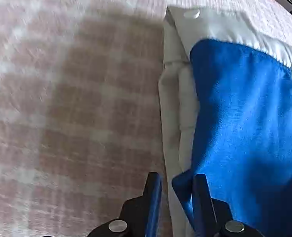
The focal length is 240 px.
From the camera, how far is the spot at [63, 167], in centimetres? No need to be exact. 16 cm
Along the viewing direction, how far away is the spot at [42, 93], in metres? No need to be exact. 0.17 m
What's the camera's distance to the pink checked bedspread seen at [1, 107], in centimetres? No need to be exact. 16 cm
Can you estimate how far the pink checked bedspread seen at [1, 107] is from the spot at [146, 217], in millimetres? 140 mm
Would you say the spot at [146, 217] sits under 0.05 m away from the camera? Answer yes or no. No
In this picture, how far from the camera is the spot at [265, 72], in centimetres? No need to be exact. 19 cm
